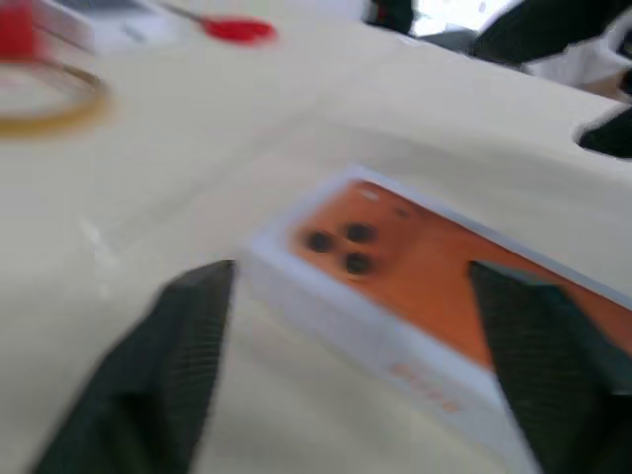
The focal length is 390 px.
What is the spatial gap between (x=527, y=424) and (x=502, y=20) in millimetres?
160

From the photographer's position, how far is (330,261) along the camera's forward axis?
0.530 feet

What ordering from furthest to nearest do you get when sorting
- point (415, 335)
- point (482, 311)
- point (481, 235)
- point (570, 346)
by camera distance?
point (481, 235) > point (415, 335) > point (482, 311) > point (570, 346)

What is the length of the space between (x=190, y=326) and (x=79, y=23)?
439 millimetres

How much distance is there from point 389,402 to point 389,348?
22 mm

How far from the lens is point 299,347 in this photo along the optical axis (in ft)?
0.534

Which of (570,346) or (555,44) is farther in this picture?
(555,44)

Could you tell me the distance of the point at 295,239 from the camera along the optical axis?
168 mm

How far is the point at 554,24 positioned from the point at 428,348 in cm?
15.1

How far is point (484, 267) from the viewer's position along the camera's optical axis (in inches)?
3.80

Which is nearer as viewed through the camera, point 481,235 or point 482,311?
point 482,311

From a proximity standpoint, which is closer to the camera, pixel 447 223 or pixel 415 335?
pixel 415 335

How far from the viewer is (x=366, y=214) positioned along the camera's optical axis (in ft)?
0.615

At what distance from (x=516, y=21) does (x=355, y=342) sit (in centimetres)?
15.2

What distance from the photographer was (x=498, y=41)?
6.55 inches

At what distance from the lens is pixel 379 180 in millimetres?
215

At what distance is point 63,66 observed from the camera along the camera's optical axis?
0.341 m

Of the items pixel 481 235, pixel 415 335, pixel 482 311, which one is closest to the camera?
pixel 482 311

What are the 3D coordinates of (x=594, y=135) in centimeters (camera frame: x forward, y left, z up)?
(17.5, -12.7, 4.6)

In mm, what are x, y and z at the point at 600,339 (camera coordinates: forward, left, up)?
(64, -47, -17)

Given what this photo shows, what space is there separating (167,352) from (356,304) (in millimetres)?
97

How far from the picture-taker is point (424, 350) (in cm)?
14.3

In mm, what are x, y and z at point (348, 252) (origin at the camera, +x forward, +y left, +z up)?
(166, -13, -6)
